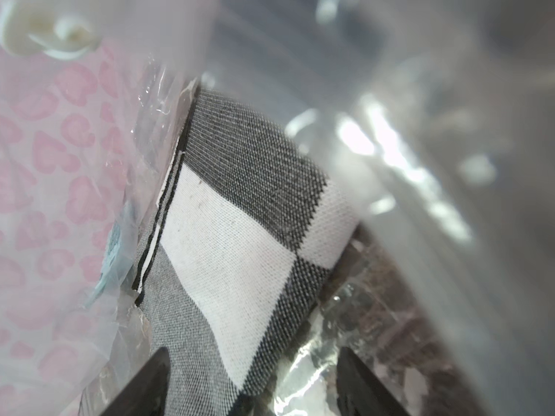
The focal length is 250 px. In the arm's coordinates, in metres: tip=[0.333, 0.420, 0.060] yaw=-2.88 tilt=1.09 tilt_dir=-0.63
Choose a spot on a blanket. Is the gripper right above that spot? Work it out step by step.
Blanket: at (245, 236)
Where the gripper would land: (323, 349)
Error right in the picture ~ -0.047 m
Error up in the picture ~ 0.060 m
Picture right, in the arm's axes = (cos(yaw), sin(yaw)) = (cos(-2.88), sin(-2.88)) = (-0.966, -0.259)
Picture up, in the arm's axes = (-sin(yaw), cos(yaw)) = (0.259, -0.966)
Move = error right * picture right + error up * picture up = -0.047 * (-0.966, -0.259) + 0.060 * (0.259, -0.966) = (0.061, -0.046) m
Target = tip + move = (0.333, 0.420) + (0.061, -0.046) = (0.394, 0.374) m
Length of the move = sqrt(0.061**2 + (-0.046)**2) = 0.076 m
Lined up (within 0.02 m)? 0.076 >= 0.02, so no
